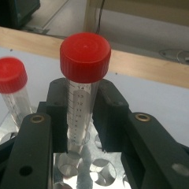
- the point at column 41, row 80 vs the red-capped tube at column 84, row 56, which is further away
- the point at column 41, row 80
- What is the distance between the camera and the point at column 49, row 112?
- 7.6 cm
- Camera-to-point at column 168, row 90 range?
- 30.5 cm
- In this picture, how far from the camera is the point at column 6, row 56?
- 29.4 cm
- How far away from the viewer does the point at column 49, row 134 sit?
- 6.2 cm
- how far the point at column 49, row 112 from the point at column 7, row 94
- 3.7 cm
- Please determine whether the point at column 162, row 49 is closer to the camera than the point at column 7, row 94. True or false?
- false
